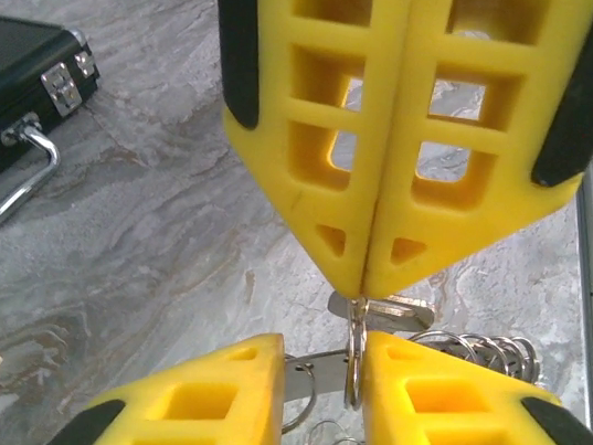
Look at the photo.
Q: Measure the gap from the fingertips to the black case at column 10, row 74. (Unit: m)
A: Around 0.359 metres.
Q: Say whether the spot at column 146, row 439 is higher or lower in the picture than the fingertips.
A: Lower.
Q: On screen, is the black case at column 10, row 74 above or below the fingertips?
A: Above.
